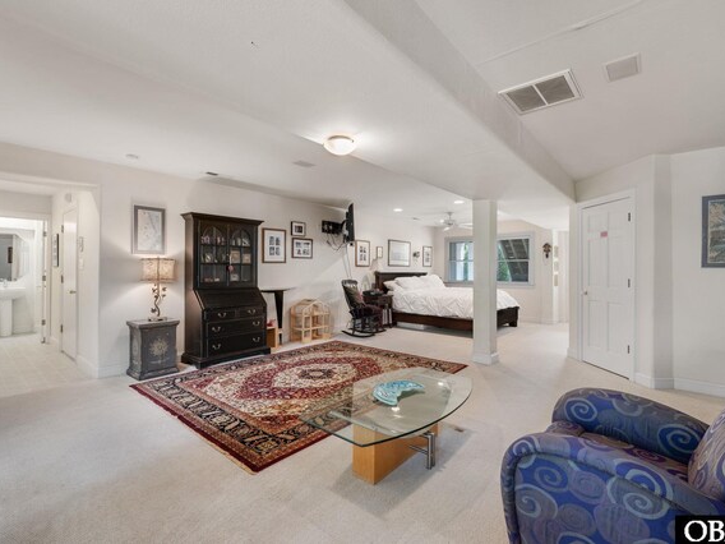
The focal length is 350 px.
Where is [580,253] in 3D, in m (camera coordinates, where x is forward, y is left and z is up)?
(4.60, -2.85, 0.24)

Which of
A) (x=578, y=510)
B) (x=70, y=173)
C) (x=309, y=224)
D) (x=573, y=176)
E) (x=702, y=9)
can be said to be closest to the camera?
(x=578, y=510)

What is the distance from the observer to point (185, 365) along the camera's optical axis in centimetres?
433

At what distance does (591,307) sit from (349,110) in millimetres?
4034

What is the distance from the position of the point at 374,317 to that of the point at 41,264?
5.72 metres

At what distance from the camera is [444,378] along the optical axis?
2.73 m

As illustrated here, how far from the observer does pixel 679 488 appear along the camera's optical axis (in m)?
0.94

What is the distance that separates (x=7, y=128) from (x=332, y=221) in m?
4.38

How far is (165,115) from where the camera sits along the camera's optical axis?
2688mm

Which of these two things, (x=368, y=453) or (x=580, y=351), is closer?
(x=368, y=453)

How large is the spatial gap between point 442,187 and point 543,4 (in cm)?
236

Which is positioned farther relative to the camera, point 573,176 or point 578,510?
point 573,176

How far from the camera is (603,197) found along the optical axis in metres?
4.24

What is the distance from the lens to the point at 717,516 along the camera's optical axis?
0.90 meters

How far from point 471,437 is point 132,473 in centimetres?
220

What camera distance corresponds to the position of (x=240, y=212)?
5.15m

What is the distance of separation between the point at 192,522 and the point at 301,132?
2.31 metres

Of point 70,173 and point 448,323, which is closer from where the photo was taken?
point 70,173

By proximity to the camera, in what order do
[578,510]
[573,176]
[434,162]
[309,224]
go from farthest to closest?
[309,224], [573,176], [434,162], [578,510]

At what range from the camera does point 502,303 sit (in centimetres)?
657

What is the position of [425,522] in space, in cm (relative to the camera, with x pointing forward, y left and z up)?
(169, -30, -121)

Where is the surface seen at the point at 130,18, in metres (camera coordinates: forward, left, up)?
(1.32, 0.87, 0.95)

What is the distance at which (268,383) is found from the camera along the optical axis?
3584 millimetres
